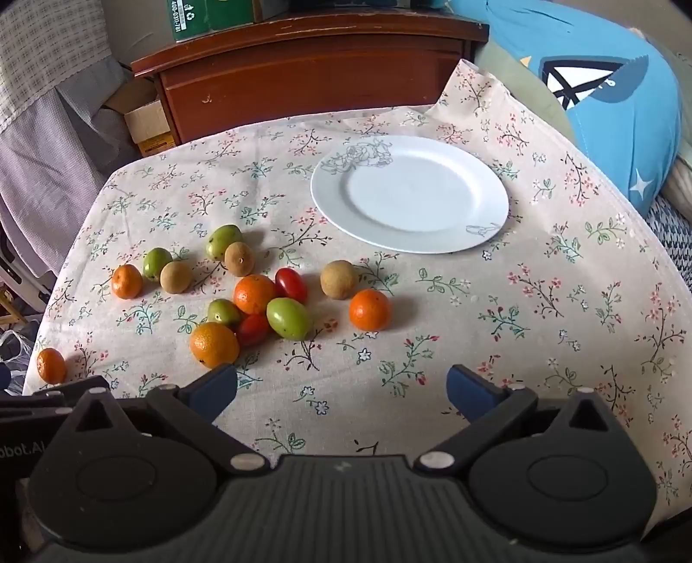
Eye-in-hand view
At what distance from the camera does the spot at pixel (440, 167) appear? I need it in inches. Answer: 13.7 inches
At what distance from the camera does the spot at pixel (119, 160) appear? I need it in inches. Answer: 20.1 inches
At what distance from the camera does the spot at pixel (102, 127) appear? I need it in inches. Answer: 16.9 inches
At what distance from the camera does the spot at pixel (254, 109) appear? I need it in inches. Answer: 15.8 inches
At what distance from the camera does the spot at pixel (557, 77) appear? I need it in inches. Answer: 8.6 inches
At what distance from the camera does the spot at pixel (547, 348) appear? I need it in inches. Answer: 8.3 inches
